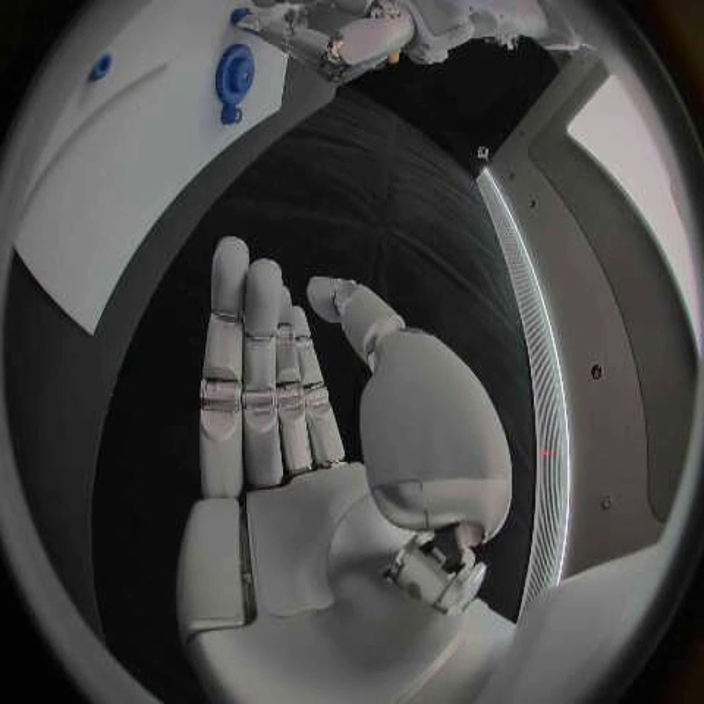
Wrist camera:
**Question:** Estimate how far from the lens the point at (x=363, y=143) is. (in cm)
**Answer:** 122.5 cm

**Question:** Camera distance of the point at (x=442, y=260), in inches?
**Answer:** 42.2 in

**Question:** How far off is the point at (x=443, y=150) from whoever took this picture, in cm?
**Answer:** 210.0 cm

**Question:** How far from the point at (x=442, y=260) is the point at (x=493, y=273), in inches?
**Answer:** 28.4 in

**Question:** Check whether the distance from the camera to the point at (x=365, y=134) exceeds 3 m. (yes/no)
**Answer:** no

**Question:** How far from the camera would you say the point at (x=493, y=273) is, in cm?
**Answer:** 134.6 cm

